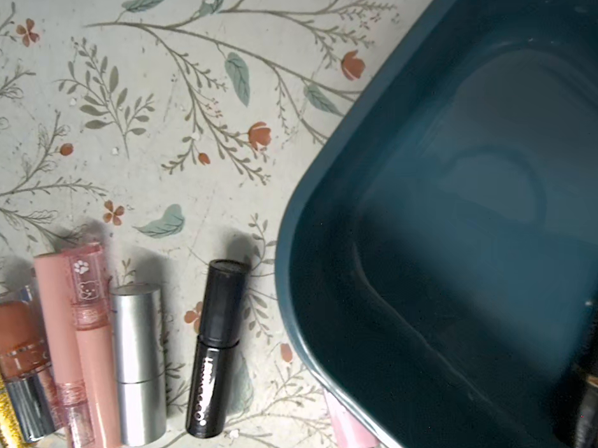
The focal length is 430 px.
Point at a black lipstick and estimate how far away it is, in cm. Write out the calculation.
Pixel: (217, 349)
Edge pixels: (202, 438), (230, 260)
Apparent size = sqrt((230 - 202)^2 + (438 - 260)^2) = 180 px
Actual size ≈ 8.5 cm
Distance from the camera = focal length * actual size / apparent size = 430 * 8.5 / 180 = 20.3 cm
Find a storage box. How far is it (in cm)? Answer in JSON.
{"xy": [491, 37], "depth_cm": 17.6}
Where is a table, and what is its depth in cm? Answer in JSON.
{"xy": [160, 71], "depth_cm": 20.8}
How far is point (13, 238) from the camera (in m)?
0.234
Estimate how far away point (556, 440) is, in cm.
20.3
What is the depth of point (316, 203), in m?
0.150
